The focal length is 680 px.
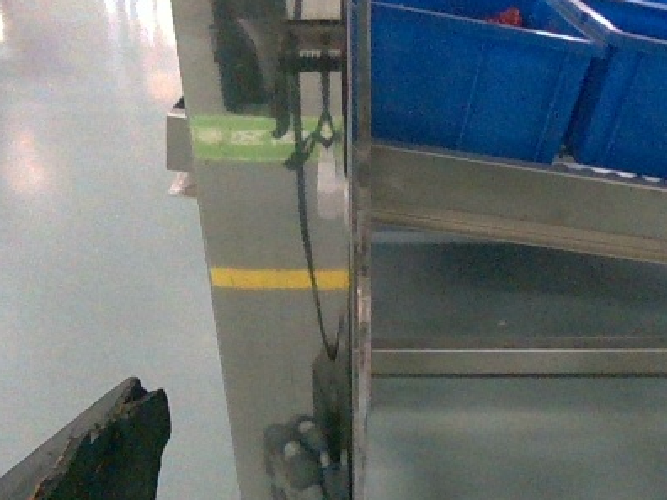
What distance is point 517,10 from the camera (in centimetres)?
105.3

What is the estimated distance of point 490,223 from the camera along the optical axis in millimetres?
859

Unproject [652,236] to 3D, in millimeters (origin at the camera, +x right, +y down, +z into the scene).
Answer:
(418, -18, 864)

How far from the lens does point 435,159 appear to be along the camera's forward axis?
0.81m

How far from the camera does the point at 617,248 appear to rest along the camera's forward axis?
873 millimetres

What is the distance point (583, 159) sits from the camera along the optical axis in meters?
0.86

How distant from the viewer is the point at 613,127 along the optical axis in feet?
2.73

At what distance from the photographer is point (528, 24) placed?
105.6cm

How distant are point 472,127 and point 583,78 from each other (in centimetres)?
14.4

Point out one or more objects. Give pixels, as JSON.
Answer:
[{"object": "mirror-bright steel post", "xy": [277, 258]}]

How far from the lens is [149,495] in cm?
10.0

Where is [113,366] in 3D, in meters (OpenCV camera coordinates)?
(-0.313, 0.167, 0.996)
